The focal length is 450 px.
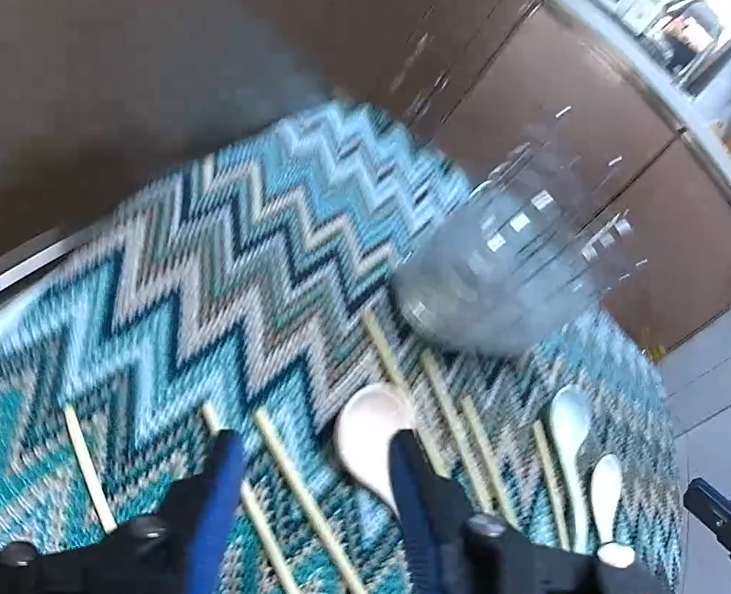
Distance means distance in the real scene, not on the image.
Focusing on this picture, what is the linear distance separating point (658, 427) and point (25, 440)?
608mm

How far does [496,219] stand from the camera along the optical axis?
24.9 centimetres

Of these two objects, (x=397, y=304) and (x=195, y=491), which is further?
(x=397, y=304)

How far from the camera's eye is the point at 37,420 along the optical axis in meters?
0.147

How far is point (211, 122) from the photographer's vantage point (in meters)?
0.306

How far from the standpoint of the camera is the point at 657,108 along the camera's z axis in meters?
0.817

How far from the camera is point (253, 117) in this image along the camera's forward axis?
349 millimetres

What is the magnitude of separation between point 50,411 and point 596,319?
1.839ft

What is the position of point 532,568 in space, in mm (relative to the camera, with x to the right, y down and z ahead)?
(30, 46, 64)

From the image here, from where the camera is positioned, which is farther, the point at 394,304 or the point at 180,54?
the point at 394,304

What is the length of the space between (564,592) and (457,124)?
1.152m

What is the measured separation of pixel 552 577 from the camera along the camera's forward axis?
0.065 metres

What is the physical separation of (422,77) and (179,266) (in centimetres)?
56.6

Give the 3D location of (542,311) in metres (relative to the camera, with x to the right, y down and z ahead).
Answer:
(0.122, 0.009, 0.292)

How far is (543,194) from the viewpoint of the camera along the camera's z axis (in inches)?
8.81

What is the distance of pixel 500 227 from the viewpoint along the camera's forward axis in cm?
24.8

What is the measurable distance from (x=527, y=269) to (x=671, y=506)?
36.8cm

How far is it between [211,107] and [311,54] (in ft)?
0.353

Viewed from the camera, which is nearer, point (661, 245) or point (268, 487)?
point (268, 487)

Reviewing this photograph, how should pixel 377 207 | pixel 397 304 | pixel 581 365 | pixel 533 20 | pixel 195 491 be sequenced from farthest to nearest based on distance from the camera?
pixel 533 20, pixel 581 365, pixel 377 207, pixel 397 304, pixel 195 491

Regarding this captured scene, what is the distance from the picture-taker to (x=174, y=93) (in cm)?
24.4

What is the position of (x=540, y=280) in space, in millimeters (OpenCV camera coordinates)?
(107, -11, 260)

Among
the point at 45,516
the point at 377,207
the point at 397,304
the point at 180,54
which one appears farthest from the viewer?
the point at 377,207
